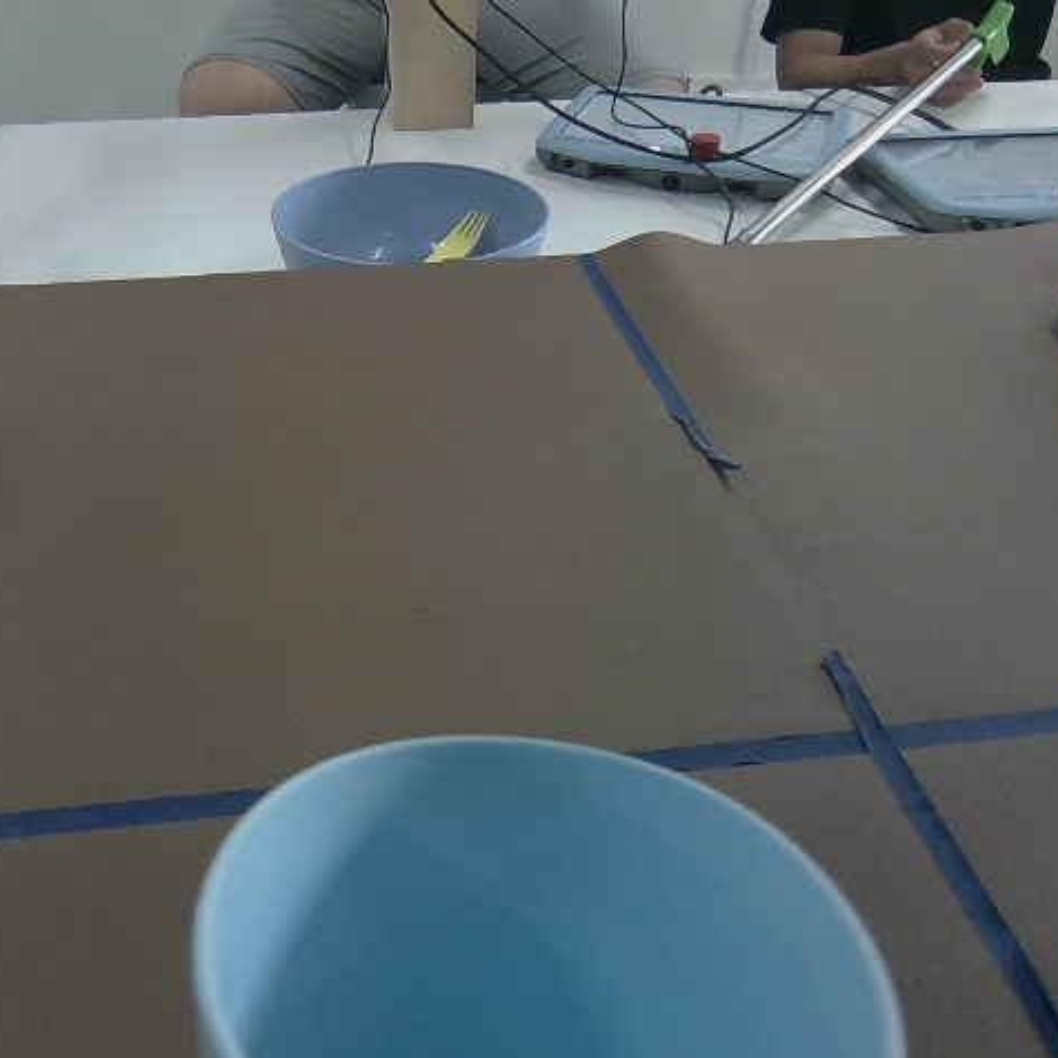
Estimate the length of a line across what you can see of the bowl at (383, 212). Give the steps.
True size ~ 19.6 cm
Edges: (272, 219), (547, 206)
Apparent size = sqrt((547 - 272)**2 + (219 - 206)**2) = 275 px
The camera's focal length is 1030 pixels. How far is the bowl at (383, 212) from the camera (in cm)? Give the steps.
Distance from the camera = focal length * true size / apparent size = 1030 * 19.6 / 275 = 73.4 cm
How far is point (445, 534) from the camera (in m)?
0.433
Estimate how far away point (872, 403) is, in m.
0.512
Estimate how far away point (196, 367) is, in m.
0.544
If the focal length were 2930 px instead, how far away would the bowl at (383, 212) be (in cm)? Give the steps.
Distance from the camera = focal length * true size / apparent size = 2930 * 19.6 / 275 = 208.8 cm
